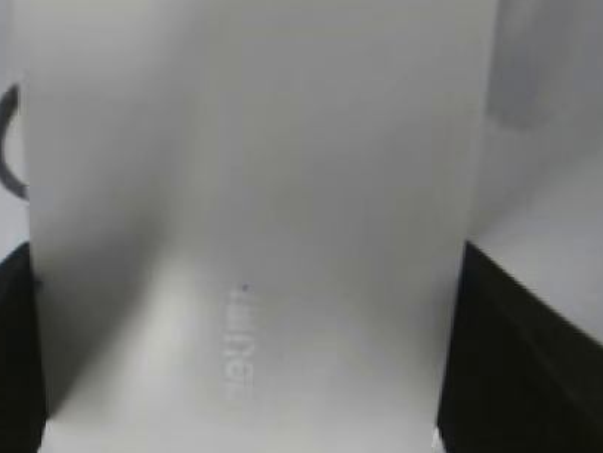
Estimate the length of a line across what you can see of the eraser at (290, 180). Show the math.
Real size ~ 6.4 cm
Edges: (28, 180), (472, 180)
Apparent size = 472 - 28 = 444 px
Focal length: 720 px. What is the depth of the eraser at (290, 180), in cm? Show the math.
Distance from the camera = focal length * real size / apparent size = 720 * 6.4 / 444 = 10.4 cm
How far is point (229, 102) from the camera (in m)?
0.10
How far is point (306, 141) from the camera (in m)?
0.10
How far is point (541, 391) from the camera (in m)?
0.08
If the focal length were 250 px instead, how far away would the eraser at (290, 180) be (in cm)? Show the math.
Distance from the camera = focal length * real size / apparent size = 250 * 6.4 / 444 = 3.6 cm
